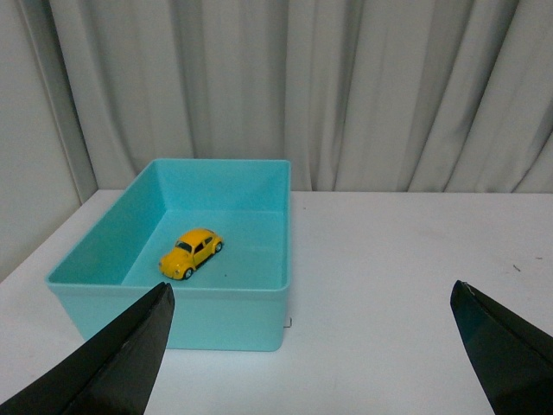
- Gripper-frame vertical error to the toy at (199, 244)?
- 0.200 m down
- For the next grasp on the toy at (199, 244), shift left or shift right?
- left
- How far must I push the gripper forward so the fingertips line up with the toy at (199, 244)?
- about 0.304 m
